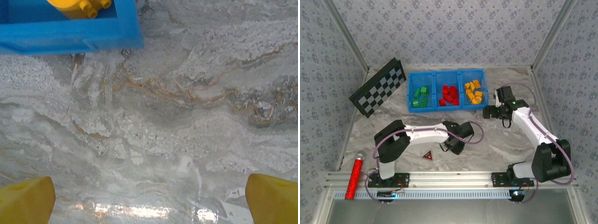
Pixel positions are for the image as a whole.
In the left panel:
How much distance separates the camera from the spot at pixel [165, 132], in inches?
About 7.8 inches.
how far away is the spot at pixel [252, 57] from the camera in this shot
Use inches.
About 7.4 inches.
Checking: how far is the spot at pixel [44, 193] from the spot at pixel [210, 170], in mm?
About 151 millimeters.
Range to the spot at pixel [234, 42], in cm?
About 19.0 centimeters.
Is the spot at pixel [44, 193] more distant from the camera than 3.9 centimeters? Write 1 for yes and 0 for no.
1
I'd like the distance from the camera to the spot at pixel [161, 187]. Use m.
About 0.202 meters.
